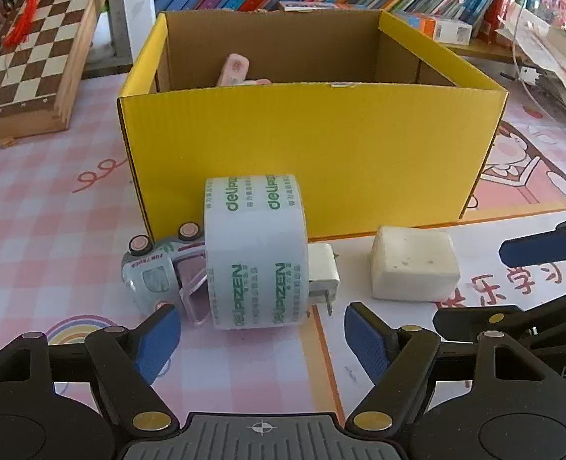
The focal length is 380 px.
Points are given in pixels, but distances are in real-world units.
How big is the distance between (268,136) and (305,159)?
0.092 feet

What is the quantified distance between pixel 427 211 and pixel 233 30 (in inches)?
9.98

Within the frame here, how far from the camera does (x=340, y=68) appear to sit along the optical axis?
1.264 ft

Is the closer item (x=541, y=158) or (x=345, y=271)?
(x=345, y=271)

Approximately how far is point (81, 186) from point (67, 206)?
26mm

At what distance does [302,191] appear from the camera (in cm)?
23.1

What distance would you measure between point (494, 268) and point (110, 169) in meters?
0.335

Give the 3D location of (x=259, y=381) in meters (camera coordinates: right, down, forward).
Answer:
(-0.012, 0.082, 0.192)

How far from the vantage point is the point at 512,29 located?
1.668 ft

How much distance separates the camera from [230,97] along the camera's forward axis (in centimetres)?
17.7

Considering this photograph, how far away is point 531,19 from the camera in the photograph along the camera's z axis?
530 millimetres

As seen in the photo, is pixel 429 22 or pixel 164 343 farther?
pixel 429 22

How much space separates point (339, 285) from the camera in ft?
0.787

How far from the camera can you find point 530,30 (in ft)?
1.657

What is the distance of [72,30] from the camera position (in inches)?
14.45

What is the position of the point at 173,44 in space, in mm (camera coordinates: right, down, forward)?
(-109, -187, 335)

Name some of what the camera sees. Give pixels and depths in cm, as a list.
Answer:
- yellow box [313,154]: 21.1 cm
- toy truck [157,270]: 19.3 cm
- tape roll [255,250]: 16.2 cm
- white charger plug [322,270]: 21.5 cm
- tabletop [26,225]: 26.1 cm
